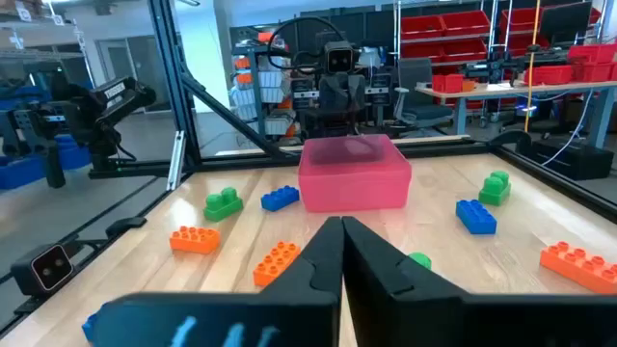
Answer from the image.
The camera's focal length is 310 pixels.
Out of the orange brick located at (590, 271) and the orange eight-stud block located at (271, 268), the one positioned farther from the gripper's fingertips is the orange brick.
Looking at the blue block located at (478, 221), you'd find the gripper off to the left in this shot.
